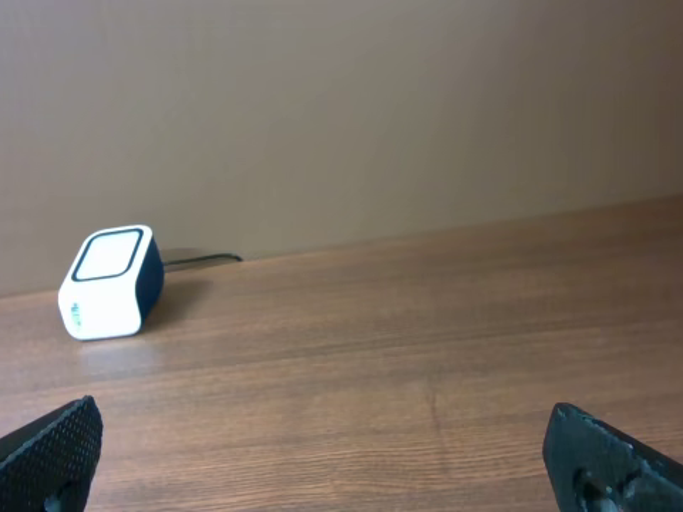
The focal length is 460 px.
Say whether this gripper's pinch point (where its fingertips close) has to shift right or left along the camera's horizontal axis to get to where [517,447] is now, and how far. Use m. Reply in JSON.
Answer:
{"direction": "right", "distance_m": 0.119}

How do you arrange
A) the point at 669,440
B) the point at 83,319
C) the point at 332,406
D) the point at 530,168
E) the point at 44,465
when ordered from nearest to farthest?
1. the point at 44,465
2. the point at 669,440
3. the point at 332,406
4. the point at 83,319
5. the point at 530,168

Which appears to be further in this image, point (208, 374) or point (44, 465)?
point (208, 374)

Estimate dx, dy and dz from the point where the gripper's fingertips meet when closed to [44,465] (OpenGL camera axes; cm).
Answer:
(-4.5, -0.1, 2.0)

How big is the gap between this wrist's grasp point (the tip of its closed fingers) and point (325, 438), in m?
0.26

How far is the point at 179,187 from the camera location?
1.950ft

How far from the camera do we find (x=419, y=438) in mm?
322

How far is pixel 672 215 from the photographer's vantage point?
57.8 centimetres

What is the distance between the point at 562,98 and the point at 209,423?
539 mm

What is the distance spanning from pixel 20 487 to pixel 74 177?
60.6 cm

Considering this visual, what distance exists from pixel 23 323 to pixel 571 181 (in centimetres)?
72.7

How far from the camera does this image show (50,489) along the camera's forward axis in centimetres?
7.7

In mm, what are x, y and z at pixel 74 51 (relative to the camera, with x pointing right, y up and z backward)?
(-309, 237, -518)

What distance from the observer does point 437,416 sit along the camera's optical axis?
0.34 m

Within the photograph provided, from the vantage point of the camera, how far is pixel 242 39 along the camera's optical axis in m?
0.52

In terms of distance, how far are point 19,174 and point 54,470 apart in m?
0.64

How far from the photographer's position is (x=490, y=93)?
1.848ft

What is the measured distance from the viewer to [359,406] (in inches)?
14.13

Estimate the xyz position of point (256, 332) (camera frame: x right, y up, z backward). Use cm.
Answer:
(-8.7, -7.8, -47.0)

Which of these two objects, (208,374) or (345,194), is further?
(345,194)

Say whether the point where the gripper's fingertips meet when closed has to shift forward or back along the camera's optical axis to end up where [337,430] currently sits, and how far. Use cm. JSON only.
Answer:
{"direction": "forward", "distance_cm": 24.4}

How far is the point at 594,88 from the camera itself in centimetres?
56.8

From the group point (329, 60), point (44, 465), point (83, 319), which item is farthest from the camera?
point (329, 60)

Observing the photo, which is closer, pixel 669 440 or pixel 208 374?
pixel 669 440

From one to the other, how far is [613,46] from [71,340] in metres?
0.71

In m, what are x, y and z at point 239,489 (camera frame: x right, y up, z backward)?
(-0.068, -0.155, -0.303)

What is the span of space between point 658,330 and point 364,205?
1.145 feet
